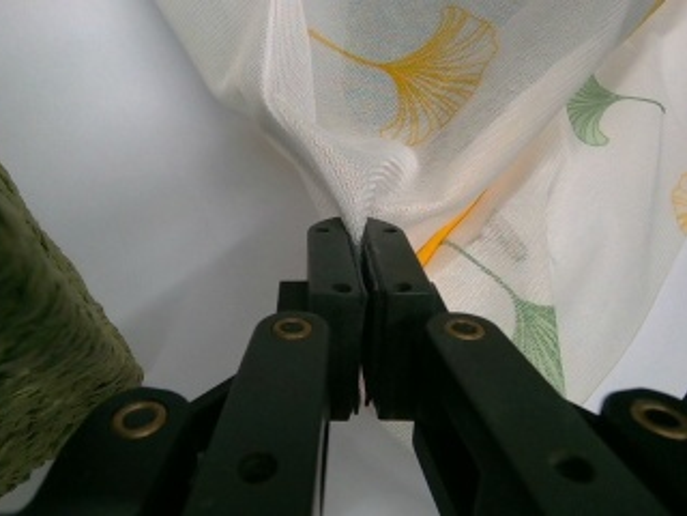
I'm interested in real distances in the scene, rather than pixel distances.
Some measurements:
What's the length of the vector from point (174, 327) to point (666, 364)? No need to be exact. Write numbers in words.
One hundred ninety millimetres.
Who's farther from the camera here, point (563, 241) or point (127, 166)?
Point (563, 241).
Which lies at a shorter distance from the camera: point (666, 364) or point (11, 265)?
Point (11, 265).
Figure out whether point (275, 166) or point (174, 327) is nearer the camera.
Point (174, 327).
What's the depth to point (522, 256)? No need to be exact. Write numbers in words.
One hundred eighty-seven millimetres.
